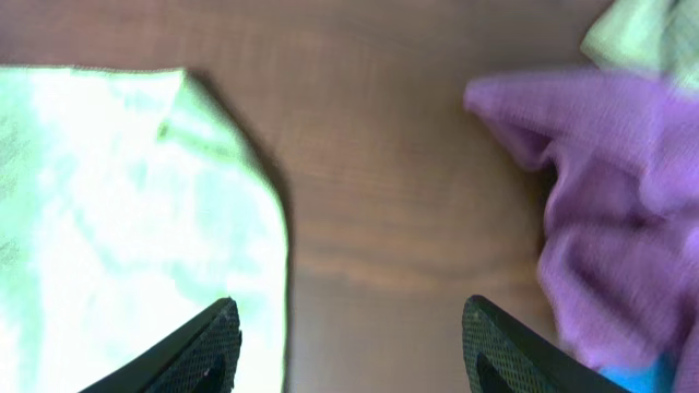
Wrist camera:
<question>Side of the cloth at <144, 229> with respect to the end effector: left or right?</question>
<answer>left</answer>
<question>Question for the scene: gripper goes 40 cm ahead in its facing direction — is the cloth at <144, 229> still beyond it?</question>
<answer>no</answer>
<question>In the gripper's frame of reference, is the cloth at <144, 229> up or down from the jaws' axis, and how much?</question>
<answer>5.6 cm down</answer>
